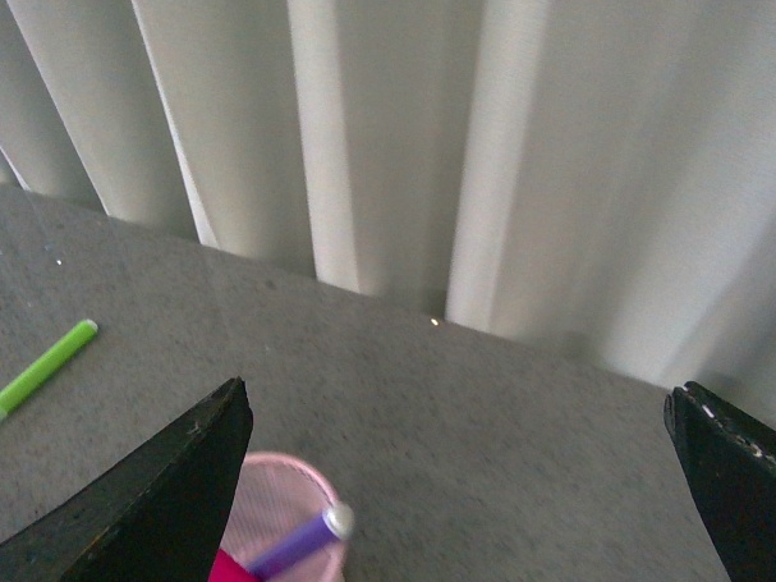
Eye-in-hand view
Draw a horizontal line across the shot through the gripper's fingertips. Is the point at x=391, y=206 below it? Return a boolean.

False

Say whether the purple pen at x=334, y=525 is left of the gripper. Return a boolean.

True

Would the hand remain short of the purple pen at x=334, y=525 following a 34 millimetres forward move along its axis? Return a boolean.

True

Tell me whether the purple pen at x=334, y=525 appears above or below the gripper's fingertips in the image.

Below

